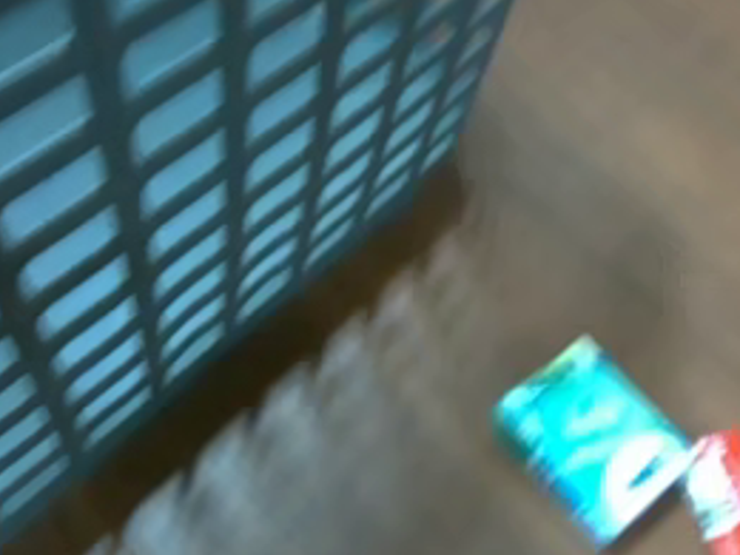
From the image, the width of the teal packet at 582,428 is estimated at 7 cm.
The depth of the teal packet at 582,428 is 38 cm.
